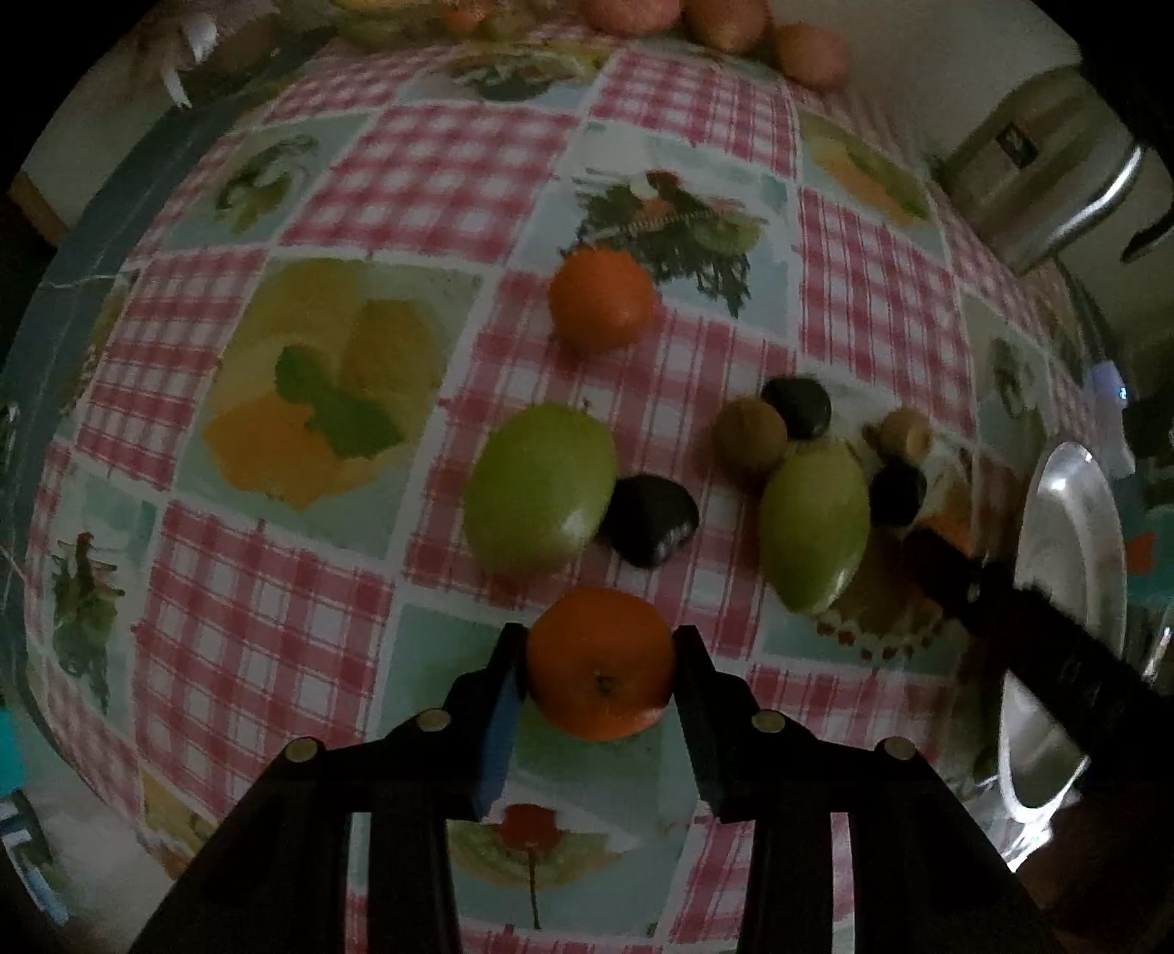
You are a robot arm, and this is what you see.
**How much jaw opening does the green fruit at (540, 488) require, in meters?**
0.038 meters

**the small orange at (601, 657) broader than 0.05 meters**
no

